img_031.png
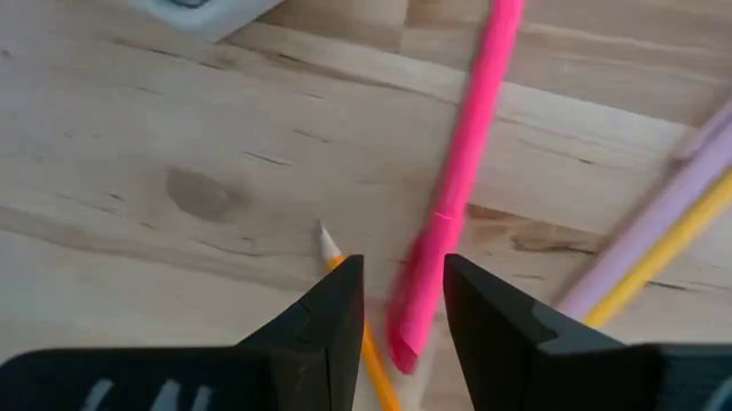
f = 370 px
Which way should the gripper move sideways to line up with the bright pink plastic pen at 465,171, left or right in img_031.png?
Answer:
Right
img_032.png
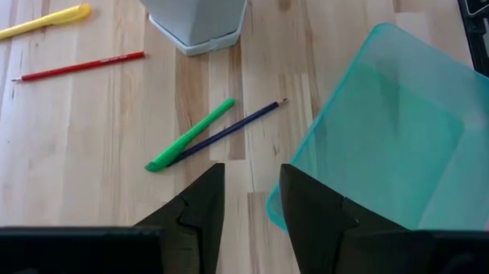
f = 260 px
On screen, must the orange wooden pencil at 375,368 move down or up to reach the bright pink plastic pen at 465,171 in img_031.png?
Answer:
Up
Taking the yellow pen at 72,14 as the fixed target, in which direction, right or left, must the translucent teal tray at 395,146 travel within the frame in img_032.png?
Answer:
Left
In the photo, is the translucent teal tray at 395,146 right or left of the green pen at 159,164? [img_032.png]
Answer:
Right
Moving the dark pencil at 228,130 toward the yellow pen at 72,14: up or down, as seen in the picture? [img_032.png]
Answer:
Up
